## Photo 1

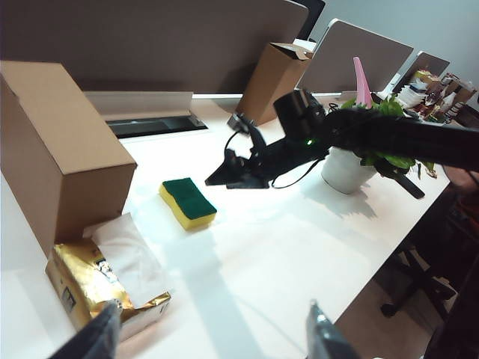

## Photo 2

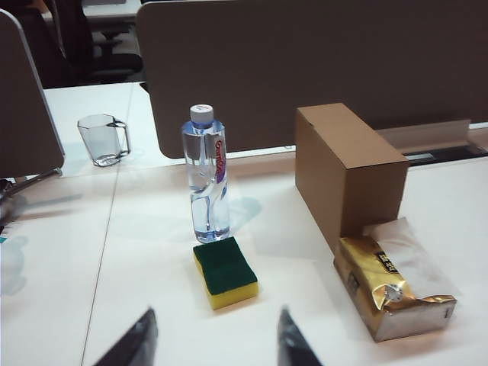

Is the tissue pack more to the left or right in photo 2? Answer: right
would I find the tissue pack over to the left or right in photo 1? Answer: left
